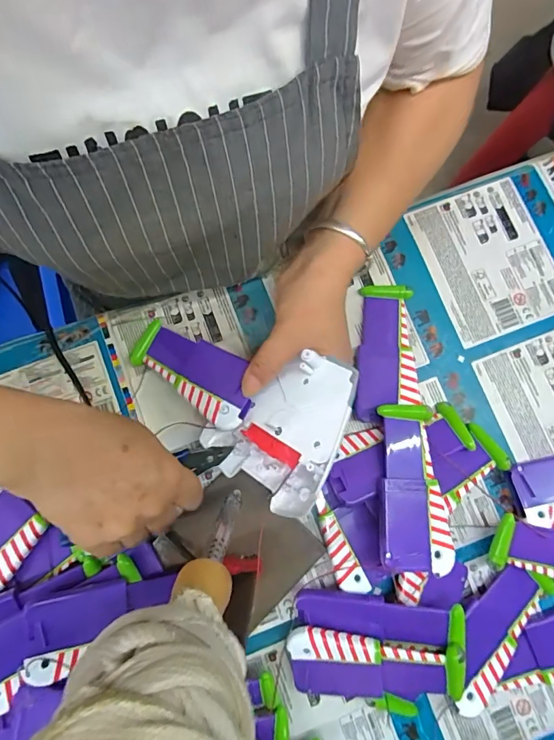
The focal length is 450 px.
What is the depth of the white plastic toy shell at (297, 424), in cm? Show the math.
Endpoints: (342, 365), (271, 512)
Physical size: about 11.9 cm
Apparent size = sqrt((342 - 271)^2 + (512 - 365)^2) = 163 px
Distance from the camera = focal length * physical size / apparent size = 450 * 11.9 / 163 = 32.9 cm
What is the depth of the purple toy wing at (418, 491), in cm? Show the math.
Endpoints: (415, 405), (417, 571)
Physical size: about 12.3 cm
Apparent size = sqrt((417 - 415)^2 + (571 - 405)^2) = 166 px
Distance from the camera = focal length * physical size / apparent size = 450 * 12.3 / 166 = 33.3 cm
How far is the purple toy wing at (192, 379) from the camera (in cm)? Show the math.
Endpoints: (145, 329), (250, 408)
Physical size: about 10.3 cm
Apparent size = sqrt((250 - 145)^2 + (408 - 329)^2) = 131 px
Distance from the camera = focal length * physical size / apparent size = 450 * 10.3 / 131 = 35.4 cm
